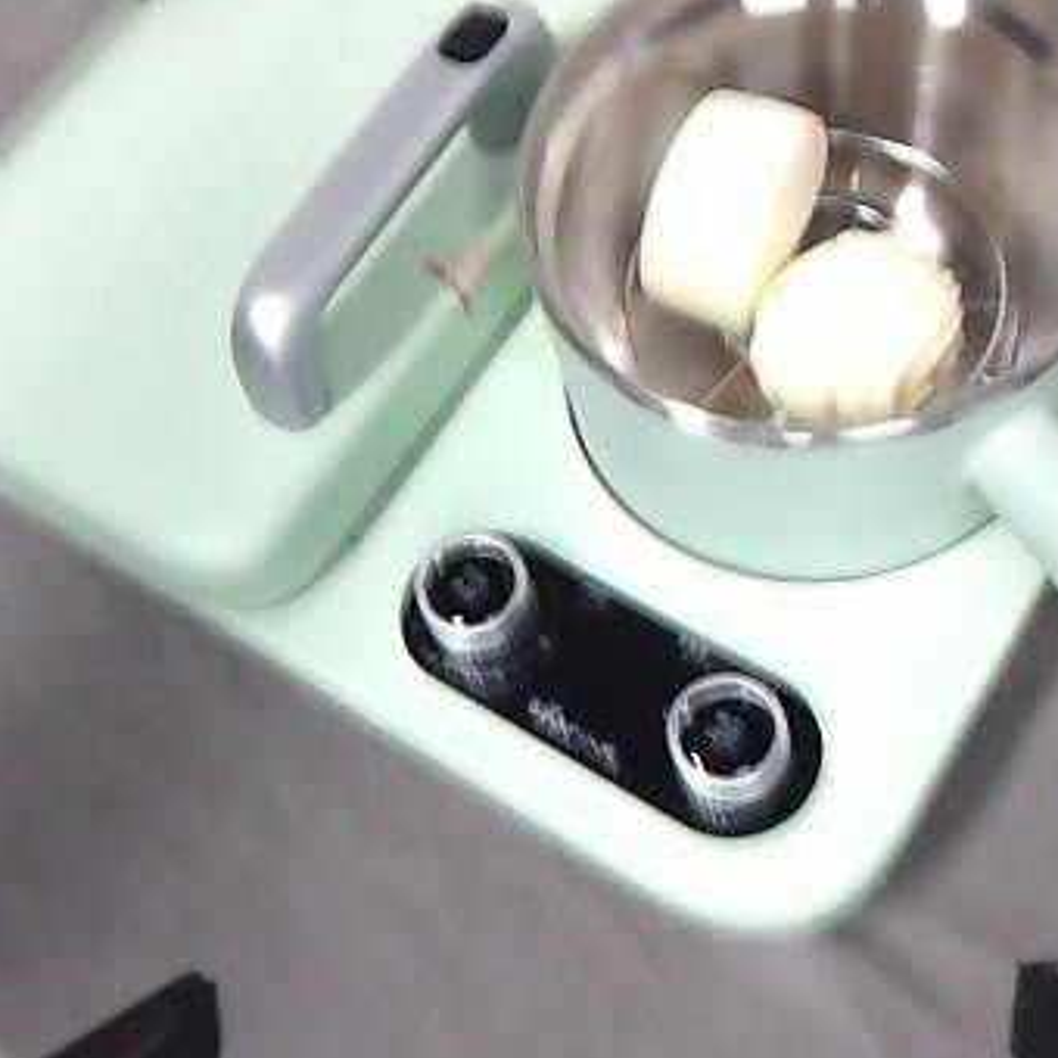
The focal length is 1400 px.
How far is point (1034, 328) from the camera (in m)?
0.37
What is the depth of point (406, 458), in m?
0.43
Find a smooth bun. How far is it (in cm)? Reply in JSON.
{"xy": [720, 206], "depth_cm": 36.9}
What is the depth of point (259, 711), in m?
0.47
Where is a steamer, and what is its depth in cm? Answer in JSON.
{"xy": [813, 490], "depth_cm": 35.3}
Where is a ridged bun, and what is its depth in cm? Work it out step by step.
Pixel: (854, 318)
Opposite edges: (754, 325), (959, 325)
Span in the image = 959 - 754 = 205 px
Real span ~ 5.3 cm
Distance from the camera = focal length * real span / span in the image = 1400 * 5.3 / 205 = 36.2 cm
